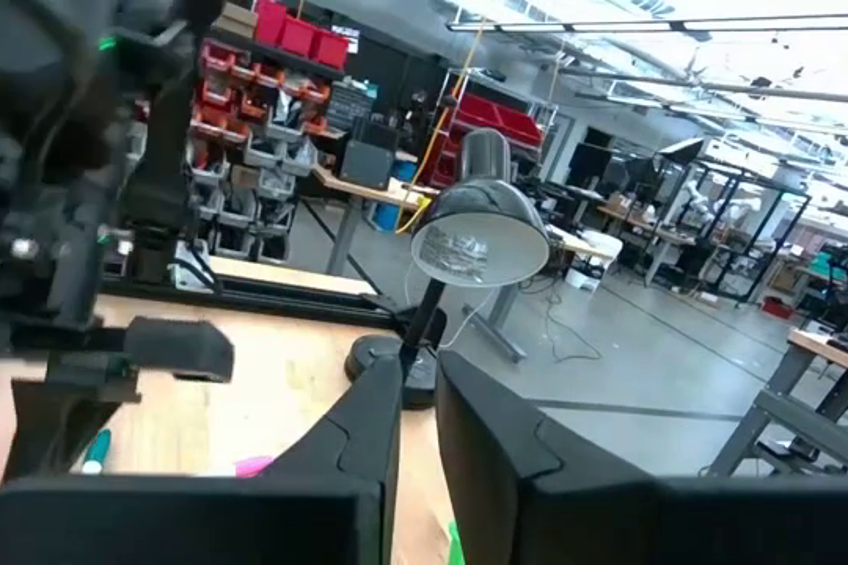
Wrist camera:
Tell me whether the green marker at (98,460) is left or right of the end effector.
Left
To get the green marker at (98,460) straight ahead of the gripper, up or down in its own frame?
Down
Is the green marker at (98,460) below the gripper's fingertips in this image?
Yes
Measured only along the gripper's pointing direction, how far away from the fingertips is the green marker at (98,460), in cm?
21.1 cm
